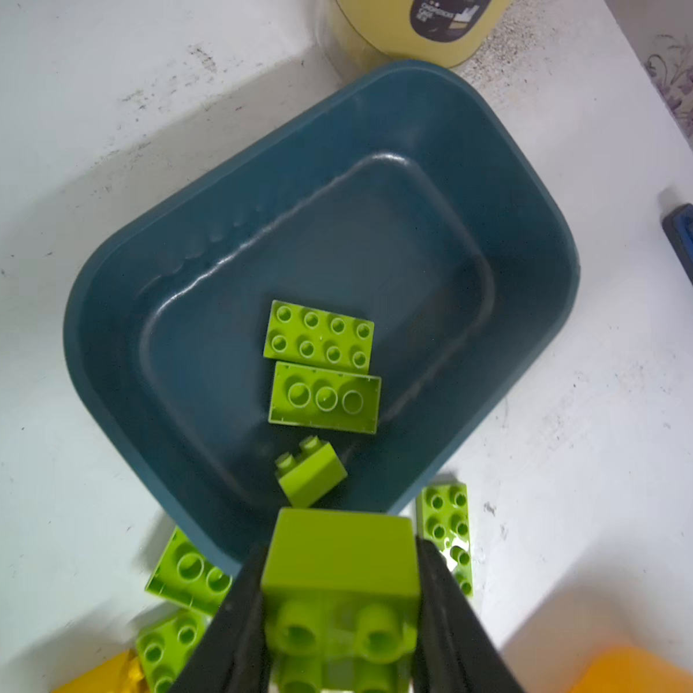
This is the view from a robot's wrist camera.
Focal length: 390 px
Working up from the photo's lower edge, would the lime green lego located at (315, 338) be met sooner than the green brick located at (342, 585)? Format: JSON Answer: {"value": "no"}
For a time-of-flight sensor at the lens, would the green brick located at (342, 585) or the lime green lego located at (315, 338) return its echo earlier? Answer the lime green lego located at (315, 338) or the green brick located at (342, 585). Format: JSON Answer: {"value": "the green brick"}
